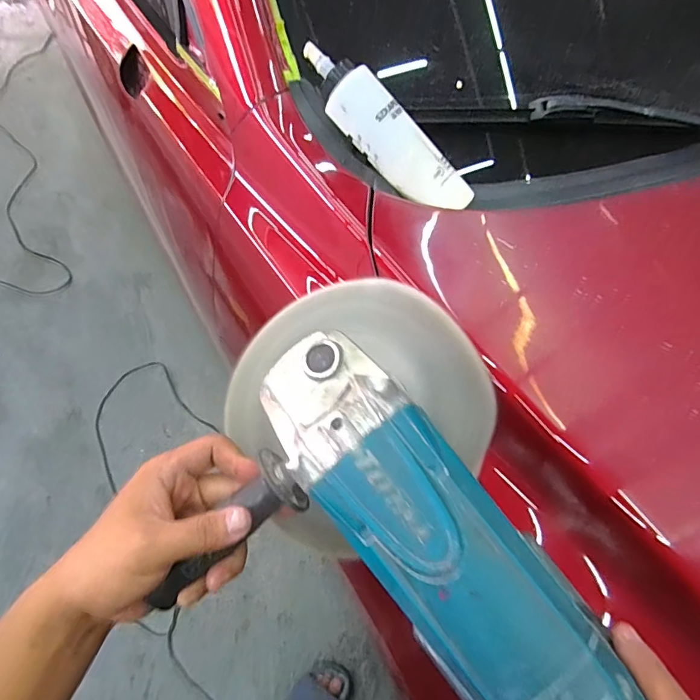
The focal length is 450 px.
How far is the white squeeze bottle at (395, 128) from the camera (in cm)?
44.3
